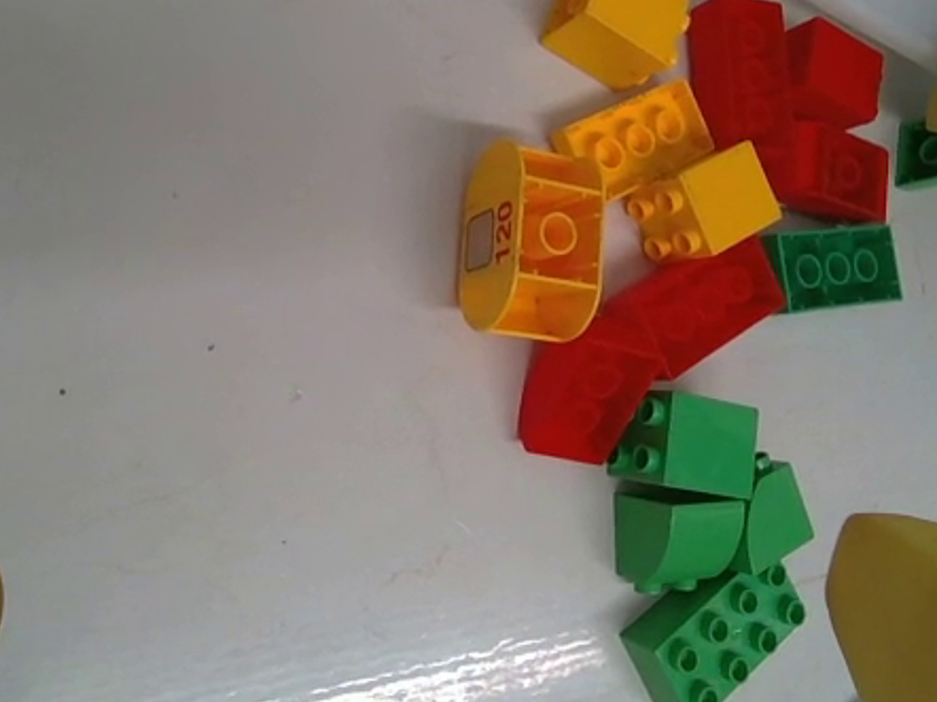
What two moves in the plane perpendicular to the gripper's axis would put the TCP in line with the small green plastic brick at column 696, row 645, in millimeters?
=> right 100; down 172
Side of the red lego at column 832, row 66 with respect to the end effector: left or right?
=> right
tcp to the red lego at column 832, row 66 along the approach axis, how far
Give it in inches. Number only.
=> 10.3
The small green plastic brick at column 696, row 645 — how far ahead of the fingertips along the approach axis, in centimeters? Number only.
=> 12.8
